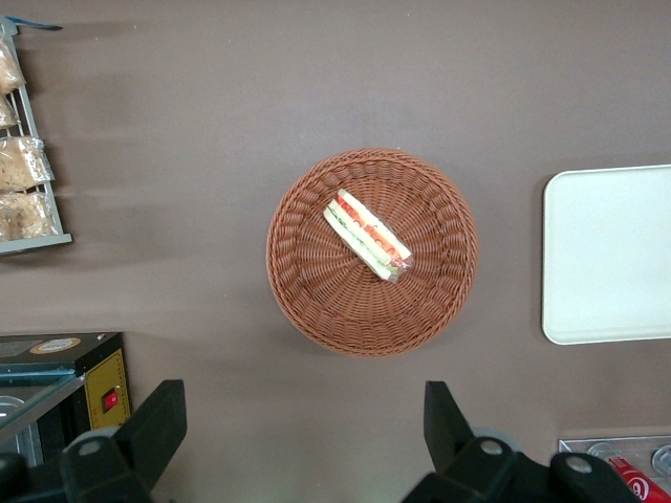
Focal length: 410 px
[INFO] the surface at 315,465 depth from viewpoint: 67.1 centimetres.
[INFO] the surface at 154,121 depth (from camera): 59.0 centimetres.
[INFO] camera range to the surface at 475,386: 64.7 centimetres.
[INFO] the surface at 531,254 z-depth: 61.4 centimetres.
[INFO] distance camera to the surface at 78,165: 60.0 centimetres.
